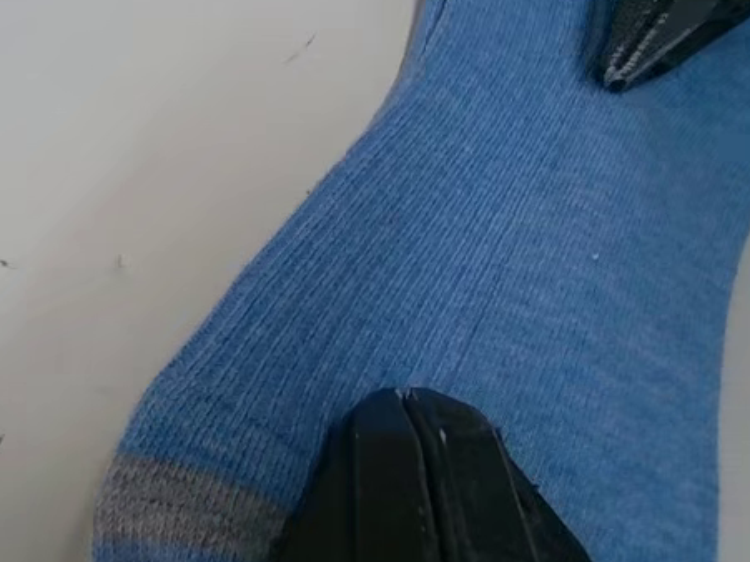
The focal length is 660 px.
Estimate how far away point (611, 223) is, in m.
0.116
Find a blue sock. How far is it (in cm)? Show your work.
Pixel: (521, 246)
Edge pixels: (218, 307), (715, 418)
Size in the image = √((715 - 218)² + (418 - 307)²) = 509 px
True size ≈ 8.3 cm
Distance = focal length × true size / size in the image = 660 × 8.3 / 509 = 10.8 cm
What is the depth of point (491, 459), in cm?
7.2
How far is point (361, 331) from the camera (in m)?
0.096
